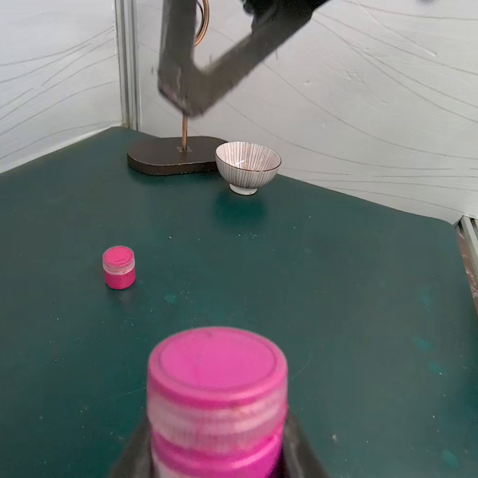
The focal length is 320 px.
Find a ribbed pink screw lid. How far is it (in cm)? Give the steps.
Location: (215, 369)
Endpoints: (147, 390), (286, 390)
Span in pixels = 286 - 147 = 139 px
True span ≈ 3.2 cm
Distance from the camera = focal length × true span / span in pixels = 320 × 3.2 / 139 = 7.4 cm
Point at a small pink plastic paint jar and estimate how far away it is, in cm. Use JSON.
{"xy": [117, 256], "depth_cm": 34.5}
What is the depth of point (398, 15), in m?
0.49
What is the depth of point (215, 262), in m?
0.41
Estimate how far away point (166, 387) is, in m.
0.07
